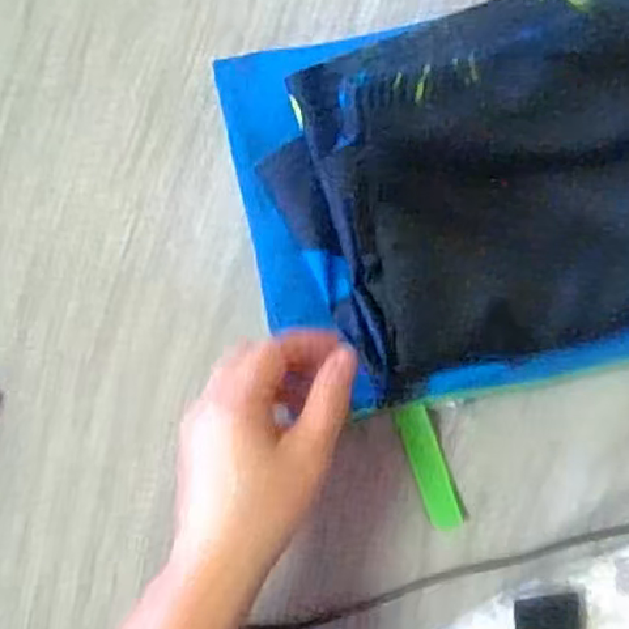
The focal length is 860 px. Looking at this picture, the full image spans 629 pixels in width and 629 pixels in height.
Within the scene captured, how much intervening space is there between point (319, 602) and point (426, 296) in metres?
0.194

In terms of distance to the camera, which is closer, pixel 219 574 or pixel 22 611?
pixel 219 574

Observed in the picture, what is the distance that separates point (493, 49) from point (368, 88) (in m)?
0.065

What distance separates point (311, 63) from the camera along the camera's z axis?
0.453 meters

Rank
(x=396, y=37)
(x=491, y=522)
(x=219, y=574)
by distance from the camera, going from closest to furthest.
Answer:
1. (x=219, y=574)
2. (x=396, y=37)
3. (x=491, y=522)

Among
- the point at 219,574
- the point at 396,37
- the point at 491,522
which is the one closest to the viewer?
the point at 219,574

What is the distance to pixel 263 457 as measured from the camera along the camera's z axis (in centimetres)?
37.9

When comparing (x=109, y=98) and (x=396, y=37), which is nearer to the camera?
(x=396, y=37)

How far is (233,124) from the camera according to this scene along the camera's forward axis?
470 millimetres

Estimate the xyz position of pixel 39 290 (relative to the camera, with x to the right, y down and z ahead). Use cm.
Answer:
(-16.3, -1.3, 53.5)

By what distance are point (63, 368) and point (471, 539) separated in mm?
264

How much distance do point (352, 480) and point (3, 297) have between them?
23.8 centimetres

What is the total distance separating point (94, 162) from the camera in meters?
0.525

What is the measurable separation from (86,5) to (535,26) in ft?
0.865

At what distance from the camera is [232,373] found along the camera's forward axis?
39.7 centimetres

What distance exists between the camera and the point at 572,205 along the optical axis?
408 mm

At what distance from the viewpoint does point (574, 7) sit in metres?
0.430

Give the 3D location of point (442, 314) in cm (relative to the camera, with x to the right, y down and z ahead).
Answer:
(6.5, 0.0, 43.5)

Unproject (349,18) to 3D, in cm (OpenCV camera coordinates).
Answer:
(2.0, -16.4, 48.8)

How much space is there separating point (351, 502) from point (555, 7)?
0.947 ft

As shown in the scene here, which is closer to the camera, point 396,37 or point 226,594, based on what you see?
point 226,594

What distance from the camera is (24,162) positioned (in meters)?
0.535

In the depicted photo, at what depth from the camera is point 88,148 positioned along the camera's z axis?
52.5 centimetres
